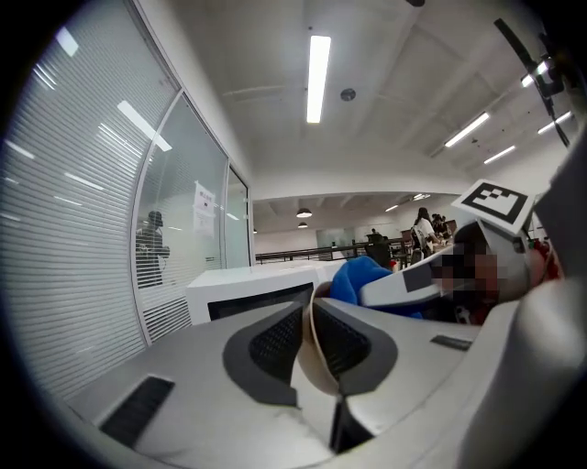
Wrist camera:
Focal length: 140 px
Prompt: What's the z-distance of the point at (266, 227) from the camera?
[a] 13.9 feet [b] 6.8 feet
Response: [a] 13.9 feet

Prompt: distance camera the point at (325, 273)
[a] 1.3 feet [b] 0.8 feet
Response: [a] 1.3 feet

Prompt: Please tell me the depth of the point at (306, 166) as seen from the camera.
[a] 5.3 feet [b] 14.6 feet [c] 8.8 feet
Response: [c] 8.8 feet

